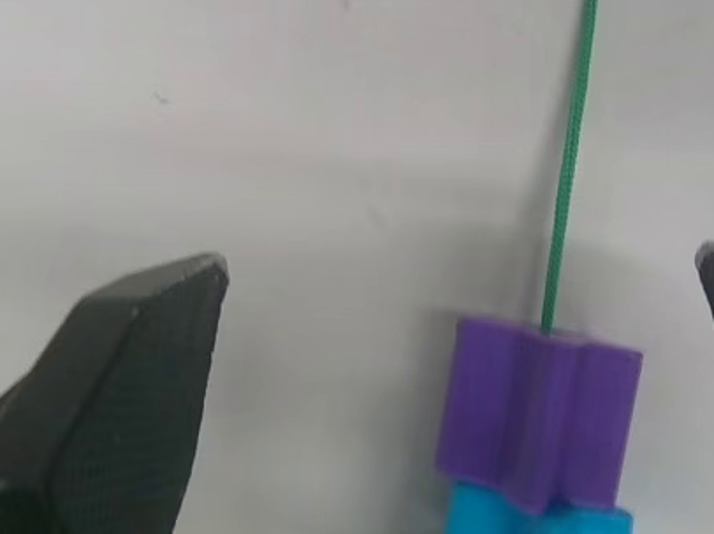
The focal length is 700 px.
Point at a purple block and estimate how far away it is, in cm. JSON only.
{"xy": [539, 404], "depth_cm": 11.2}
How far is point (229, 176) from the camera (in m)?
0.138
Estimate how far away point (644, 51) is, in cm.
13.6
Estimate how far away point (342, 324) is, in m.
0.135
